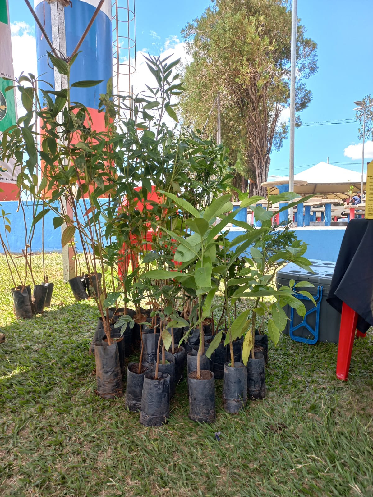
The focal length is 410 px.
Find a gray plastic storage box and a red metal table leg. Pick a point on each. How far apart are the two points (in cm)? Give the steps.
Gray plastic storage box: pixel (324, 308), depth ≈ 227.6 cm
Red metal table leg: pixel (346, 341), depth ≈ 193.9 cm
Offset in the image plane ≈ 10.8 cm
Depth offset = 227.6 - 193.9 = 33.7 cm
Total distance = √(offset in the image plane² + depth offset²) = √(10.8² + 33.7²) = 35.4 cm
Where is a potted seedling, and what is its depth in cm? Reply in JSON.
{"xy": [266, 288], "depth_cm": 165.1}
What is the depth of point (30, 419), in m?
1.777
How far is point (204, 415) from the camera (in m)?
1.747
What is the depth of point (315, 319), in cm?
232.8
